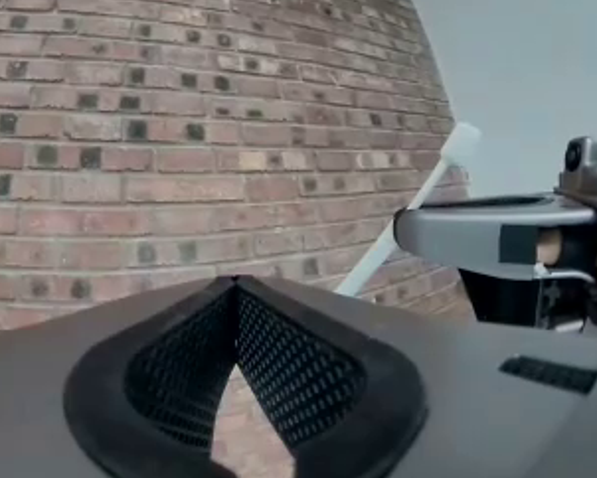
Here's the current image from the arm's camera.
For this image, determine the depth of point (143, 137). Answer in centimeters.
Around 48.1 cm
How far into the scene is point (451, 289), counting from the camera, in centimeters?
Around 92.9 cm
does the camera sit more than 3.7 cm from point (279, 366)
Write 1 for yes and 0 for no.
1
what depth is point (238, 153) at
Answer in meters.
Around 0.582 m
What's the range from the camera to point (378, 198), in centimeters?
Around 78.0 cm
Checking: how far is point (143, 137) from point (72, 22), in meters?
Around 0.306 m
